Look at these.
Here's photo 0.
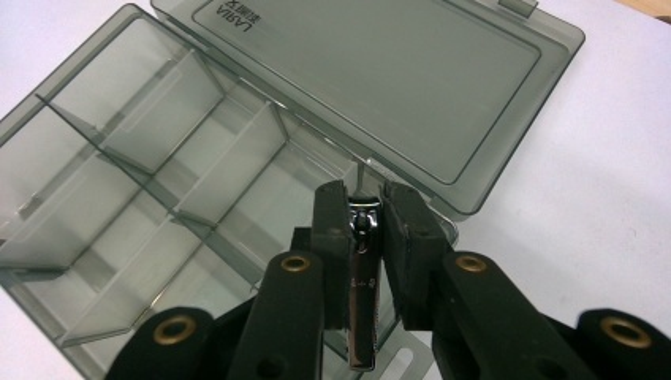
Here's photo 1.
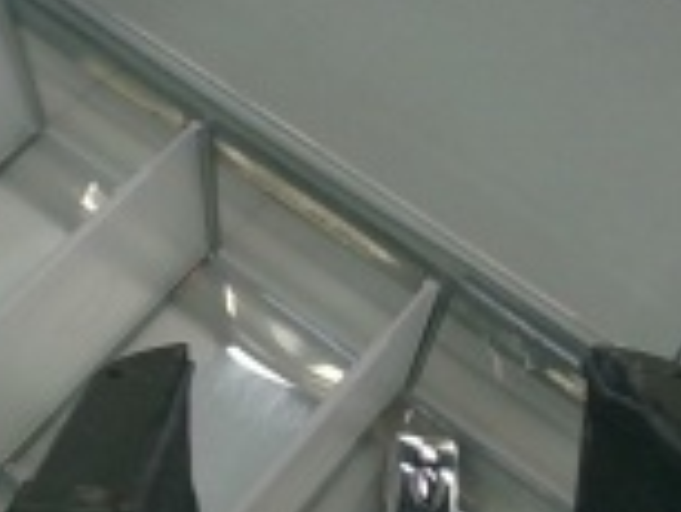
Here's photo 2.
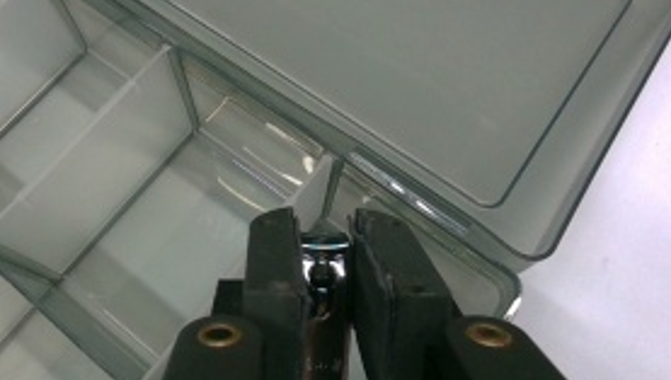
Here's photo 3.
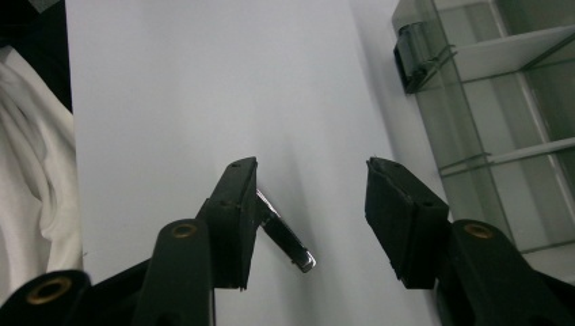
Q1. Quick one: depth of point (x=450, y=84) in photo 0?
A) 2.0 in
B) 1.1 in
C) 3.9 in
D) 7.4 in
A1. D

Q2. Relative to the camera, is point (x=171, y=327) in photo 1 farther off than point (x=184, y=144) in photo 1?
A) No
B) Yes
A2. B

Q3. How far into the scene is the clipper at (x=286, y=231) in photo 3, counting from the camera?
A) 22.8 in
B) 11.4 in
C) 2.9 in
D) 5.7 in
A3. D

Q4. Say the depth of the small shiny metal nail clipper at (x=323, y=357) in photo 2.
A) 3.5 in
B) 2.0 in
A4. A

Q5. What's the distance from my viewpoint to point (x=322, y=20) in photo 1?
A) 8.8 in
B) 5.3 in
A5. A

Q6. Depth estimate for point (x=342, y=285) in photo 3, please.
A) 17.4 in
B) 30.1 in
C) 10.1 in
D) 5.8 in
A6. D

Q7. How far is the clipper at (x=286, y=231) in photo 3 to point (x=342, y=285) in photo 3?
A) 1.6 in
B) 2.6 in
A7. A

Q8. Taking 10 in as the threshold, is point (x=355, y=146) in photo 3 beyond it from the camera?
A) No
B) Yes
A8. A

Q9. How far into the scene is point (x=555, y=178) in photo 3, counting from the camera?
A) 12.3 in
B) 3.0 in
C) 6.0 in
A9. C

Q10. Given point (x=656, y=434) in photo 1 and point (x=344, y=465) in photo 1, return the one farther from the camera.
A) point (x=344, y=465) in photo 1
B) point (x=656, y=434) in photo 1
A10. A

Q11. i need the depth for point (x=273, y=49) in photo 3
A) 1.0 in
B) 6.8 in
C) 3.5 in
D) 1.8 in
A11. B

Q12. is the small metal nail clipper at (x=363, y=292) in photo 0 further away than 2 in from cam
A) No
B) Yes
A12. B

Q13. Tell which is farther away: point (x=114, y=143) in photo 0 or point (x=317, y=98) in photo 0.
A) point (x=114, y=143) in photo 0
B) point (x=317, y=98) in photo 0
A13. B

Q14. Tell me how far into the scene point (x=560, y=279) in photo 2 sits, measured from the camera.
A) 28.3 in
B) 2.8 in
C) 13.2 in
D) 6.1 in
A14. D

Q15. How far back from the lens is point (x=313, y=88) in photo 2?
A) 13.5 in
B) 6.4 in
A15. B

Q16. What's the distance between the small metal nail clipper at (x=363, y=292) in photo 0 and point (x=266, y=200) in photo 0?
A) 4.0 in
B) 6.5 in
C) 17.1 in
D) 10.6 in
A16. A

